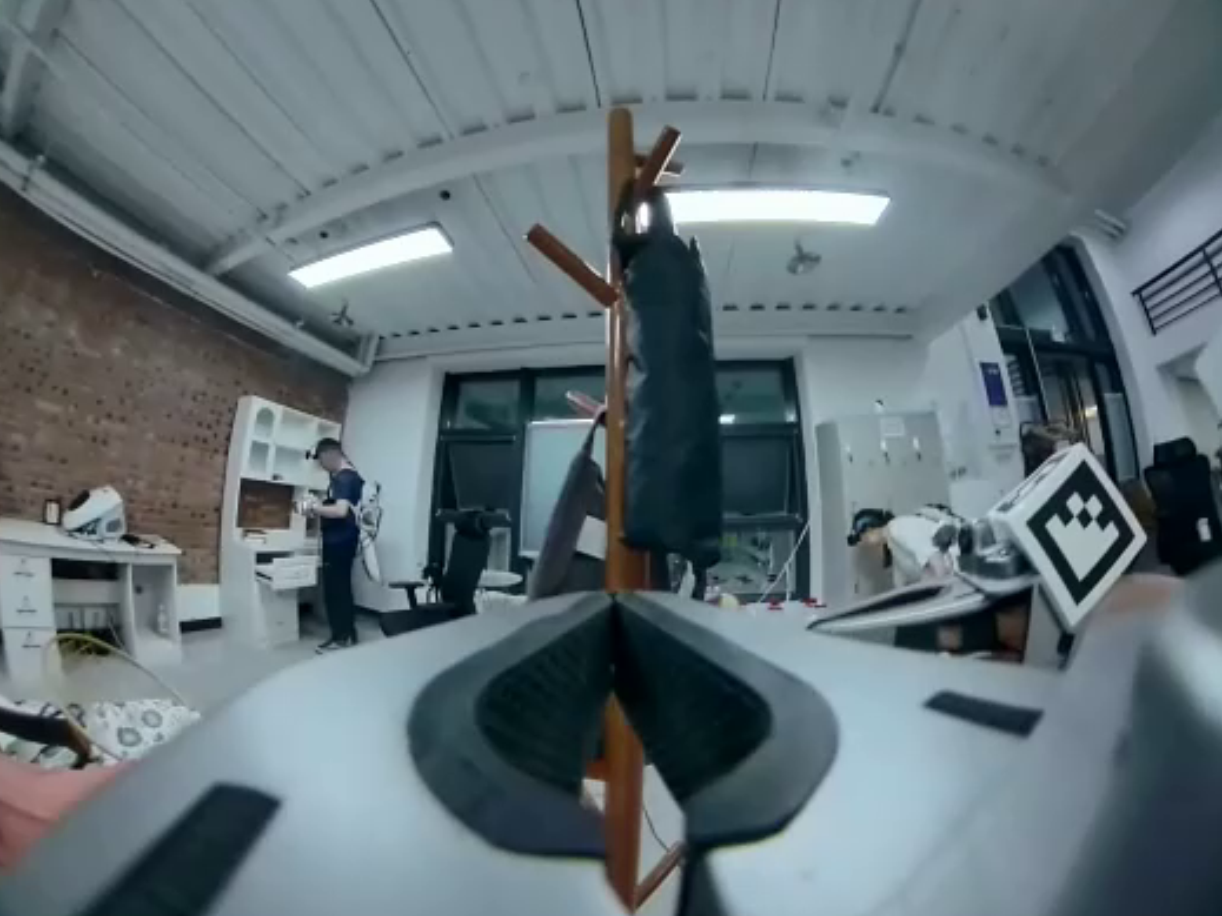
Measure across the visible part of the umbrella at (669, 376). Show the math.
Actual size ≈ 5.5 cm
Edges: (630, 378), (715, 375)
Apparent size = √((715 − 630)² + (378 − 375)²) = 85 px
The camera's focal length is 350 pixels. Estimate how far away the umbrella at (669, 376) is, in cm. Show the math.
Depth = focal length × actual size / apparent size = 350 × 5.5 / 85 = 22.6 cm
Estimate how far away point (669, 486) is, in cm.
19.7
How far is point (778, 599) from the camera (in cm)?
260.9
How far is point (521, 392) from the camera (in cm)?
309.8
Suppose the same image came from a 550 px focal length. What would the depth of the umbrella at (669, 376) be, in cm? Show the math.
Depth = focal length × actual size / apparent size = 550 × 5.5 / 85 = 35.6 cm
